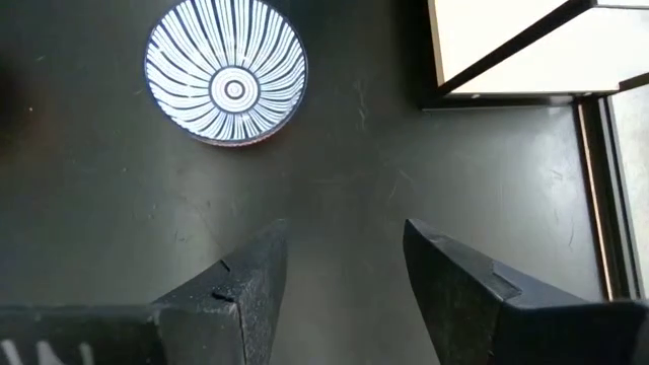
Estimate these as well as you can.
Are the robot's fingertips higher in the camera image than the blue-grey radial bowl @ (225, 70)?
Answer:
no
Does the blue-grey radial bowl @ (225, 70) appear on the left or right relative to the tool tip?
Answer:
left
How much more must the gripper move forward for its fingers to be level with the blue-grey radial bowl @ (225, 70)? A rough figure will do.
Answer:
21 cm
